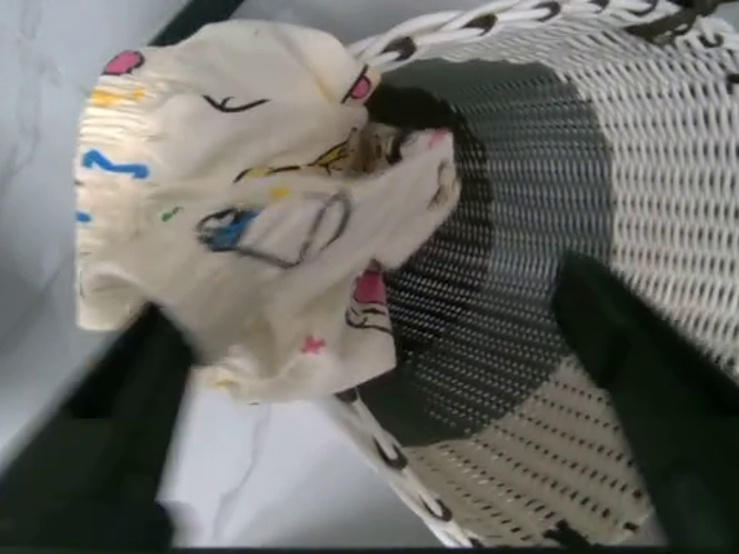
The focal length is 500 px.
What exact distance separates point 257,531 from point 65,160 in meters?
0.58

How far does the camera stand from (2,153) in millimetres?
460

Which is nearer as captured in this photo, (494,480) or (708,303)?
(494,480)

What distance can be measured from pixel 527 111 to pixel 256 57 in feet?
1.31

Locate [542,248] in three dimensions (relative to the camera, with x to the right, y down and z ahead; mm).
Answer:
(210, -35, 617)

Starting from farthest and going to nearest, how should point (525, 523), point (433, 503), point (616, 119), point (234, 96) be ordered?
point (616, 119), point (525, 523), point (433, 503), point (234, 96)

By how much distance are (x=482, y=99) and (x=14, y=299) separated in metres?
0.52

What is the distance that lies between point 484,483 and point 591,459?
0.342 ft

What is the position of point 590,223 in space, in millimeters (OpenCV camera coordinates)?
(245, -59, 563)

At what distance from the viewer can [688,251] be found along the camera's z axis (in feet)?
1.67

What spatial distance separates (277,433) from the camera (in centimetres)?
72.4

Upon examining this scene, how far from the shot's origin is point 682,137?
0.43 metres

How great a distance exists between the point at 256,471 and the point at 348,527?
0.24 m

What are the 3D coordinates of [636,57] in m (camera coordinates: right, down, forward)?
(0.179, -0.147, 0.340)

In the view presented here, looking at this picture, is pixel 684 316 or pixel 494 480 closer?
pixel 494 480

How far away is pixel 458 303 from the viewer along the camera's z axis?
664mm

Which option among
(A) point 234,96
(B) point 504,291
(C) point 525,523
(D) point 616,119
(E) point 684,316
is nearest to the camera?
(A) point 234,96

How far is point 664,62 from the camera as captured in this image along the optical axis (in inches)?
13.40

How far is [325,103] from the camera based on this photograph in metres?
0.16

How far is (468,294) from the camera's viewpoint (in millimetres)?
670

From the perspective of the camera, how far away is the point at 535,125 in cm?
51.1

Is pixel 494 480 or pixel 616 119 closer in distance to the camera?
pixel 494 480

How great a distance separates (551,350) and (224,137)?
483mm
